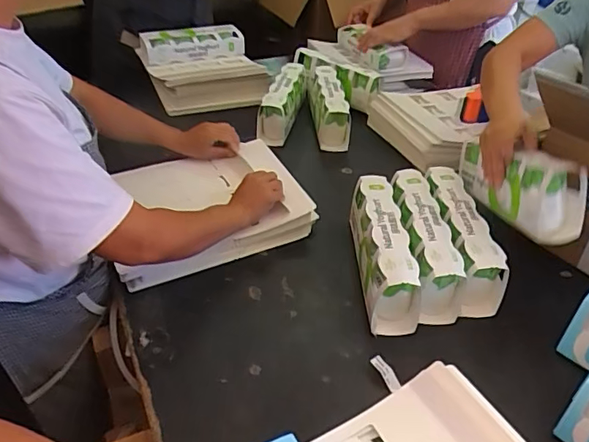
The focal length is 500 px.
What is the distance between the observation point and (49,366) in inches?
28.35

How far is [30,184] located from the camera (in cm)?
52.3

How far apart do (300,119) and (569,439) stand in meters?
0.854

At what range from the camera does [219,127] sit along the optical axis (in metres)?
0.965

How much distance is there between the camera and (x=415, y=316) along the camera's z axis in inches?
28.32

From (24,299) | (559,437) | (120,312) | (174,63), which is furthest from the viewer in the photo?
(174,63)

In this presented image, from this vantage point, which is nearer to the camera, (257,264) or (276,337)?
(276,337)

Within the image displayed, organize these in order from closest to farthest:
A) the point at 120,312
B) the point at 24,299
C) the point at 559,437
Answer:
the point at 559,437 < the point at 24,299 < the point at 120,312

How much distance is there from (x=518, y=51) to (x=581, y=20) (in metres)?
0.155

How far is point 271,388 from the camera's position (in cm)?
64.2

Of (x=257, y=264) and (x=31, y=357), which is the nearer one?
(x=31, y=357)

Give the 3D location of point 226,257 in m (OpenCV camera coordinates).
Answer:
(-0.110, 0.059, 0.815)

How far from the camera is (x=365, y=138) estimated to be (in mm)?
1166

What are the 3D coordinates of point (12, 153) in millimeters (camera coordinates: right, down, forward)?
(-285, -68, 510)

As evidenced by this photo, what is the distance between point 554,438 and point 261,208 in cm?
51.3

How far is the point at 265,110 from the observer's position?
3.587 feet

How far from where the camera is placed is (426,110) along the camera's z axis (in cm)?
114.4

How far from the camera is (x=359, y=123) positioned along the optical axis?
120.2 cm

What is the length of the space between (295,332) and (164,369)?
0.180 meters

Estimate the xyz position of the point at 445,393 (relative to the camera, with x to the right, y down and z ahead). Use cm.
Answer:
(14.7, 16.7, 48.4)

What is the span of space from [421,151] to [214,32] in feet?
2.167

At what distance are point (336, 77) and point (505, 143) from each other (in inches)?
21.58

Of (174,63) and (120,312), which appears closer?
(120,312)
